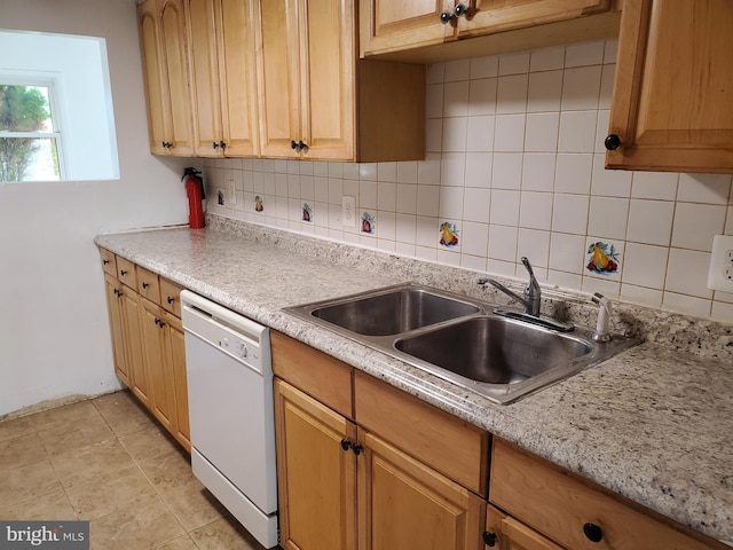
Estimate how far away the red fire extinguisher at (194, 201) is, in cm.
319.1
